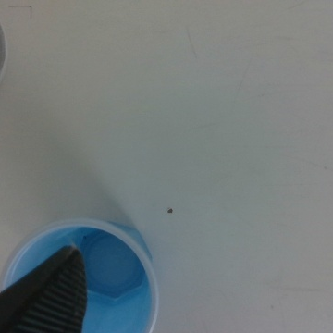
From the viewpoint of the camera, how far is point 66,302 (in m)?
0.10

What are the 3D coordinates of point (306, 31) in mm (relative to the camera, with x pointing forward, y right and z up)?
(265, 90, 86)

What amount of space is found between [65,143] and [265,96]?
131mm

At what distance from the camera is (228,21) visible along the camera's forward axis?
10.56 inches

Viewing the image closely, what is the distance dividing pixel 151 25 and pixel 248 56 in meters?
0.07

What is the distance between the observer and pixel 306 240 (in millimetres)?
262

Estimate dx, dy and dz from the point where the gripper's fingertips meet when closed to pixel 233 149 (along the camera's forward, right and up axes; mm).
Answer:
(148, 30, 42)

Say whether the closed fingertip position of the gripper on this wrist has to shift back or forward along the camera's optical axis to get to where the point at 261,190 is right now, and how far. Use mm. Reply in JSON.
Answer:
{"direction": "forward", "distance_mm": 147}

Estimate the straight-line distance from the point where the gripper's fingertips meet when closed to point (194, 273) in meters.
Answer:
0.15

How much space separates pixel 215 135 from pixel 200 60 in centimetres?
4.9

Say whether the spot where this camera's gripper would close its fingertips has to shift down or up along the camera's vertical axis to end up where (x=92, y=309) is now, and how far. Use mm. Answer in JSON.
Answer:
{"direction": "down", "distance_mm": 56}

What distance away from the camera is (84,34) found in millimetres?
270

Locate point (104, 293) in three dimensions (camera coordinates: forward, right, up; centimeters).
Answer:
(26.6, -3.8, -8.0)

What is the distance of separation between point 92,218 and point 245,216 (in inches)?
3.85

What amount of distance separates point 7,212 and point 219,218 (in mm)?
135

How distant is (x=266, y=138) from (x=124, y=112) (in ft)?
0.30

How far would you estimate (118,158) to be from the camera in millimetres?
270

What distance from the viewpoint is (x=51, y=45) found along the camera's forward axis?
0.27 metres

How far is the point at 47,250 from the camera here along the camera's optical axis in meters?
0.24

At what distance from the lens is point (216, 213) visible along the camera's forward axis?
0.27 metres

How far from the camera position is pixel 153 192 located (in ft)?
0.88

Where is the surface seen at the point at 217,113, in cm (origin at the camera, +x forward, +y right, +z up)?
(26.8, 3.3, 3.4)
